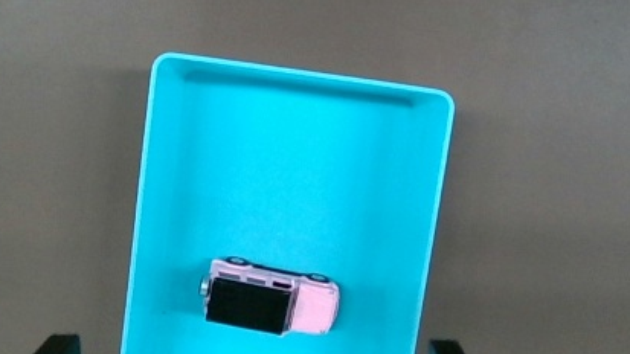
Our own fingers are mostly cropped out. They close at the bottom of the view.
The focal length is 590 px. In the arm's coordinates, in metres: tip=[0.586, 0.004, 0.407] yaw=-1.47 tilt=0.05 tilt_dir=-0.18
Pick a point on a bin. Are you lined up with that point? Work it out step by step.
Bin: at (295, 171)
Going straight down, the gripper lands at: (277, 171)
Offset right in the image: about 0.017 m
Offset up in the image: about -0.001 m
Image right, in the arm's axes = (cos(yaw), sin(yaw)) = (cos(-1.47), sin(-1.47)) = (0.101, -0.995)
Image up, in the arm's axes = (-sin(yaw), cos(yaw)) = (0.995, 0.101)
Move = offset right * image right + offset up * image up = 0.017 * (0.101, -0.995) + (-0.001) * (0.995, 0.101) = (0.001, -0.017) m
New position = tip + move = (0.586, 0.004) + (0.001, -0.017) = (0.587, -0.013) m
Length of the move = sqrt(0.001^2 + (-0.017)^2) = 0.017 m
Lined up (within 0.02 m)? 0.017 < 0.02, so yes
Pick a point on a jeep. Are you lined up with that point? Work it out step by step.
Jeep: at (272, 302)
Going straight down, the gripper lands at: (277, 171)
Offset right in the image: about -0.006 m
Offset up in the image: about -0.112 m
Image right, in the arm's axes = (cos(yaw), sin(yaw)) = (cos(-1.47), sin(-1.47)) = (0.101, -0.995)
Image up, in the arm's axes = (-sin(yaw), cos(yaw)) = (0.995, 0.101)
Move = offset right * image right + offset up * image up = -0.006 * (0.101, -0.995) + (-0.112) * (0.995, 0.101) = (-0.112, -0.005) m
New position = tip + move = (0.586, 0.004) + (-0.112, -0.005) = (0.474, -0.001) m
Length of the move = sqrt((-0.112)^2 + (-0.005)^2) = 0.112 m
Lined up (within 0.02 m)? 0.112 >= 0.02, so no
